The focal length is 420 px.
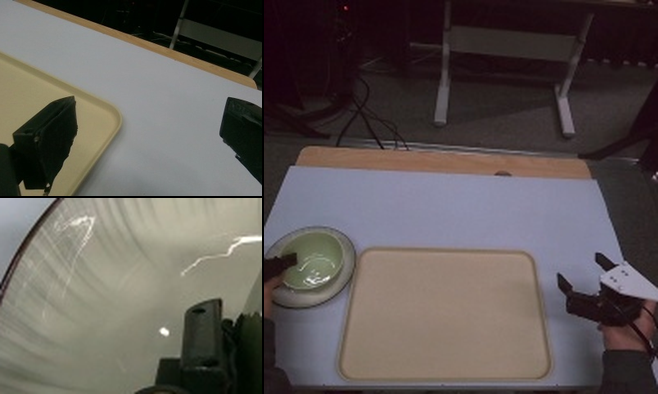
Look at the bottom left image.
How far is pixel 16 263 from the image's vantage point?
0.344ft

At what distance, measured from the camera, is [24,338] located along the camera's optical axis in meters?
0.107

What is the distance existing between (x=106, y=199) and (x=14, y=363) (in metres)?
0.053

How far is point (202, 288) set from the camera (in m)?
0.143

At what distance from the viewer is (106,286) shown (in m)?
0.129

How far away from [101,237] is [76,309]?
23mm

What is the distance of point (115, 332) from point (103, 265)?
0.067ft

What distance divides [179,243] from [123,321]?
0.034 m

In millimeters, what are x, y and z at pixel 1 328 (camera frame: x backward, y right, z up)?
(-101, -29, -8)

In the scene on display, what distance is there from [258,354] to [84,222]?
0.065m

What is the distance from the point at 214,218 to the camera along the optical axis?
14.7cm

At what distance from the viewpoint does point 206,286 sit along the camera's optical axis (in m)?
0.143

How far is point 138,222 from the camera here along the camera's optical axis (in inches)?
5.31

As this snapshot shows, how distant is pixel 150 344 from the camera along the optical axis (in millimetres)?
131

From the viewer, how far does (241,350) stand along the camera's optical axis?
0.292ft

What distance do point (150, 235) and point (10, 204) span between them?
48 millimetres

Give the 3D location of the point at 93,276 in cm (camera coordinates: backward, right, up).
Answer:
(-12.7, -1.0, 0.5)

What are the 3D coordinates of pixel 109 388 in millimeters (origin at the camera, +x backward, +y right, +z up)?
(-122, -6, -27)
